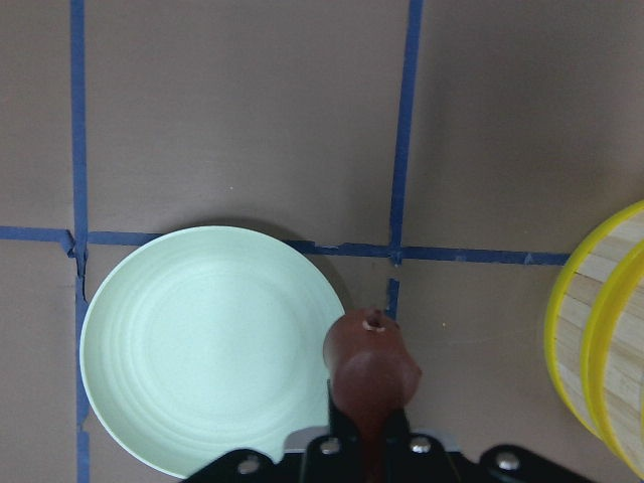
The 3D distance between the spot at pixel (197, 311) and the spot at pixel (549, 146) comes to 30.1 cm.
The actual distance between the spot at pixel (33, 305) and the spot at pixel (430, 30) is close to 36.8 cm.
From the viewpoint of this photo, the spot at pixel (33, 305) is 36.3 cm away.
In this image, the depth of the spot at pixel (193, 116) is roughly 34.6 cm.
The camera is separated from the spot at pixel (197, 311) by 36.3 cm.
